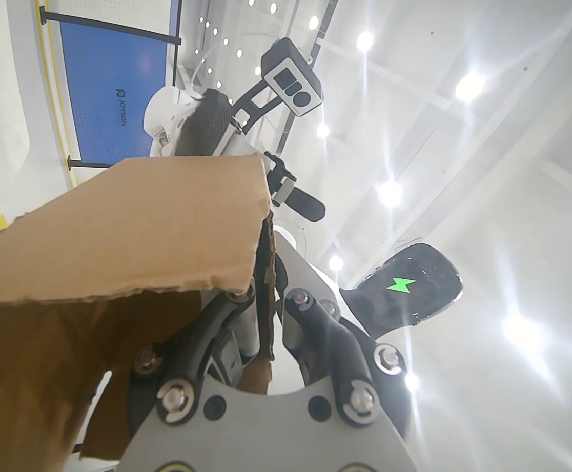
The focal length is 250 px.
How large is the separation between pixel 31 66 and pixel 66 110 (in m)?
0.710

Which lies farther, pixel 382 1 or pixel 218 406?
pixel 382 1

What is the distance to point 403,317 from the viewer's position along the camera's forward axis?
0.565 metres

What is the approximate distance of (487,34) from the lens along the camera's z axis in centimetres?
283.7

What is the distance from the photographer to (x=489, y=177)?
3.029 m

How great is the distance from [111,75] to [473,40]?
4.252 meters

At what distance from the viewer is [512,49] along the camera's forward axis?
268.5 cm

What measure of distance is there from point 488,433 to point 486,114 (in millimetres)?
4012

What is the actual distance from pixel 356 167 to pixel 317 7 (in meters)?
2.995

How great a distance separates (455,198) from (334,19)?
12.682ft

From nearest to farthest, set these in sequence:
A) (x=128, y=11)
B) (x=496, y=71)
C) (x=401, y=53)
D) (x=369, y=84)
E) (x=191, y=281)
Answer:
(x=191, y=281) < (x=128, y=11) < (x=496, y=71) < (x=401, y=53) < (x=369, y=84)

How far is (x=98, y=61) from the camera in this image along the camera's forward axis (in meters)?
2.109

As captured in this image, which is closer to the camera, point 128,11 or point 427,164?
point 128,11

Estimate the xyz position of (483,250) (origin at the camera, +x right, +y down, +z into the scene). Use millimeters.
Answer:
(2452, 178, 3090)

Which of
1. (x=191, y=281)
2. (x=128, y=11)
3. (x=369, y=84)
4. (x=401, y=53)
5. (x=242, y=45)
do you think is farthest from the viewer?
(x=242, y=45)

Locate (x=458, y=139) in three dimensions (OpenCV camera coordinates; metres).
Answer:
(2.326, -1.294, 3.318)

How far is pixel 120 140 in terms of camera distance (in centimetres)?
273.7

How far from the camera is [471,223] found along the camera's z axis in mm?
3198

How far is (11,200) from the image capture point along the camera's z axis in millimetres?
1409

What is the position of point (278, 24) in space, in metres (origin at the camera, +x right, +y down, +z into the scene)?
(-0.153, -4.365, 4.870)

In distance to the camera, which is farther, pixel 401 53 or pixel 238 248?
pixel 401 53

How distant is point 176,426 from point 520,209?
12.601 feet

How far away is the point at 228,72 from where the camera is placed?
19.379ft
